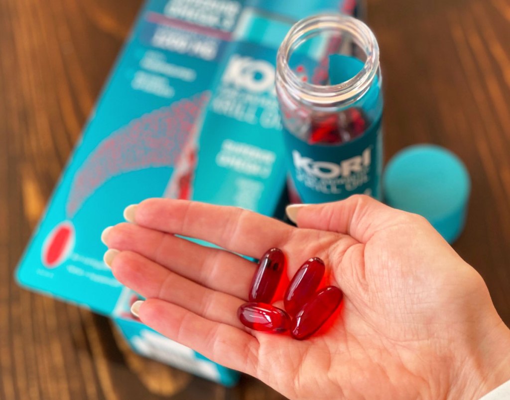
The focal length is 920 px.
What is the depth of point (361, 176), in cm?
40.4
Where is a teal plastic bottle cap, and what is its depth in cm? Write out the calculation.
Position in the image: (430, 186)
Opposite edges: (397, 153), (464, 222)
Span in the image = √((464 − 397)² + (222 − 153)²) = 96 px
True span ≈ 4.6 cm
Distance from the camera = focal length × true span / span in the image = 920 × 4.6 / 96 = 44.1 cm
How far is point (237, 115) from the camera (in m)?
0.445
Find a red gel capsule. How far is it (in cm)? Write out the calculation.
Position in the image: (303, 285)
Opposite edges: (288, 312), (319, 258)
Span in the image = √((319 − 288)² + (312 − 258)²) = 62 px
True span ≈ 2.5 cm
Distance from the camera = focal length × true span / span in the image = 920 × 2.5 / 62 = 37.1 cm
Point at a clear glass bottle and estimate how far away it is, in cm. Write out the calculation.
Position in the image: (330, 107)
Opposite edges: (325, 14), (336, 199)
Span in the image = √((336 − 325)² + (199 − 14)²) = 185 px
True span ≈ 7.8 cm
Distance from the camera = focal length × true span / span in the image = 920 × 7.8 / 185 = 38.8 cm
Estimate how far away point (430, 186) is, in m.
0.442
